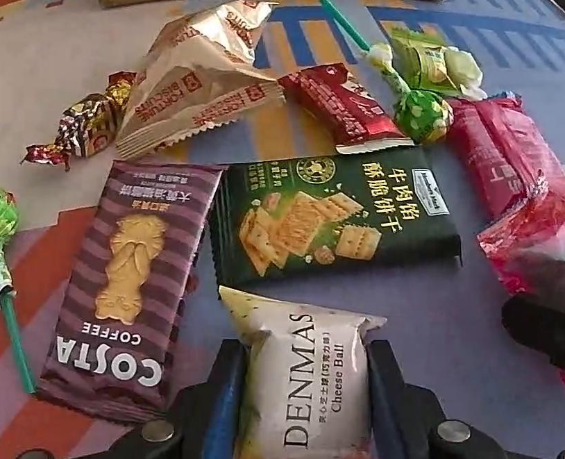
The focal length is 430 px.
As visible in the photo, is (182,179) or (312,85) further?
(312,85)

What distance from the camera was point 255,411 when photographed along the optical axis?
9.5cm

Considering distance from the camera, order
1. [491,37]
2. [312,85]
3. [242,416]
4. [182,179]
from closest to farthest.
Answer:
[242,416] < [182,179] < [312,85] < [491,37]

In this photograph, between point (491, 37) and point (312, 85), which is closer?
point (312, 85)

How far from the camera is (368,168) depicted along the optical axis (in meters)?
0.153

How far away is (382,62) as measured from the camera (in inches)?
6.29

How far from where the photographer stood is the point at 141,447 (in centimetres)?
6.9

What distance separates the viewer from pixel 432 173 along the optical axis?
6.10 inches

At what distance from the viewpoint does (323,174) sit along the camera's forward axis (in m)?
0.152

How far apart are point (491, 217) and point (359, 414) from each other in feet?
0.331

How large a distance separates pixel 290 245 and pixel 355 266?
0.022m

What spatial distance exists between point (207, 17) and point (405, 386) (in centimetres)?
14.7

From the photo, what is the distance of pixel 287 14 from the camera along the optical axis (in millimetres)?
230

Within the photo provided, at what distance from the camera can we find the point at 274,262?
5.29 inches

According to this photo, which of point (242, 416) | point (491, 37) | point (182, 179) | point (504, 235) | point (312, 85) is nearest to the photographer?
point (242, 416)

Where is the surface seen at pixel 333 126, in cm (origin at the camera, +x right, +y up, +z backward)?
(2.0, 4.1, -16.5)

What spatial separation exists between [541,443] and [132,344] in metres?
0.138

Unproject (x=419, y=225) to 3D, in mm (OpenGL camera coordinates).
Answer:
(47, 2, -141)

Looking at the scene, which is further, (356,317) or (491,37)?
(491,37)

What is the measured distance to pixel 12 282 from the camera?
0.442 ft

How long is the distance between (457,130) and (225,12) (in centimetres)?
11.0

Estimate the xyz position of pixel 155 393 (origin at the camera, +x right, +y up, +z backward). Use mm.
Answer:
(-37, -47, -114)

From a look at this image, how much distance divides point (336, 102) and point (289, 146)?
2.7 centimetres
